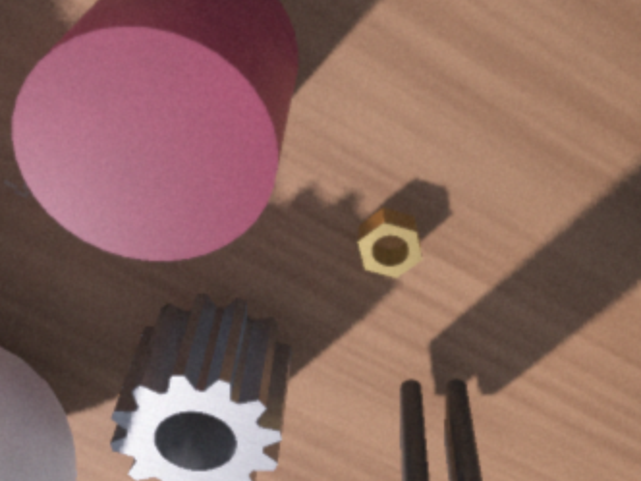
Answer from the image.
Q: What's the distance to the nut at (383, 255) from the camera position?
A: Around 0.142 m
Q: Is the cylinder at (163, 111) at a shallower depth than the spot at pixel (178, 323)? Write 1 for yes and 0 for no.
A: 1
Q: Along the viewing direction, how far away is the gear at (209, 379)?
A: Around 0.138 m
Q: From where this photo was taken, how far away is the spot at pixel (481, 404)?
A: Around 0.163 m
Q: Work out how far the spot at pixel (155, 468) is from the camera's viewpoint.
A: Around 0.146 m
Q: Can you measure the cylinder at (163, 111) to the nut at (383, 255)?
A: Around 0.057 m
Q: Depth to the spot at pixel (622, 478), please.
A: Around 0.172 m
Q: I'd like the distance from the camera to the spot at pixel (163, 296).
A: Around 0.152 m
